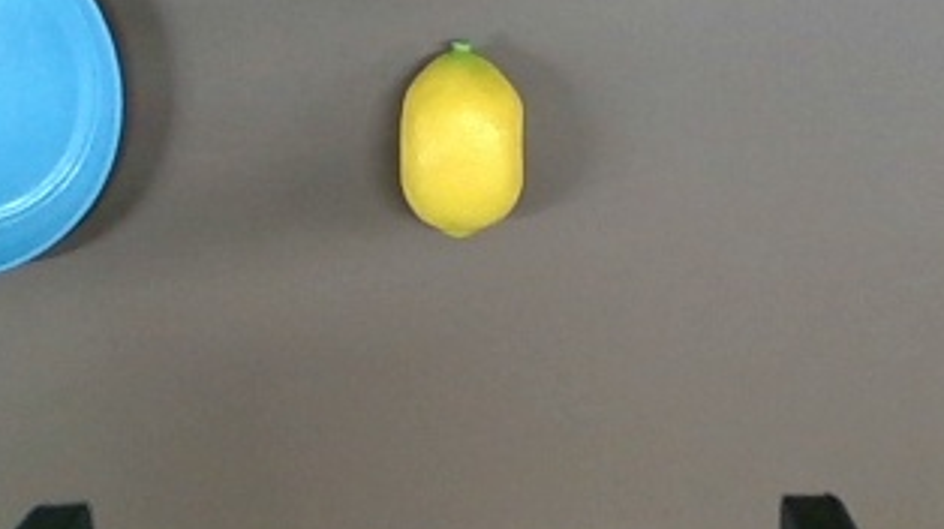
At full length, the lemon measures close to 0.093 m.
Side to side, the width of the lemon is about 0.059 m.
